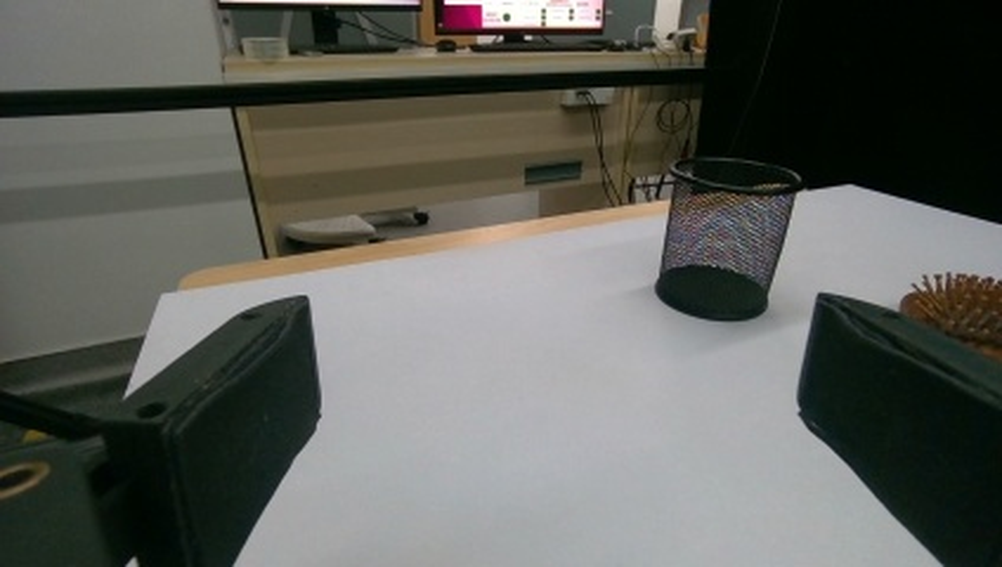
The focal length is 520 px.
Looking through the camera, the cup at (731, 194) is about thirteen inches away.
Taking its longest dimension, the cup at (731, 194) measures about five inches.
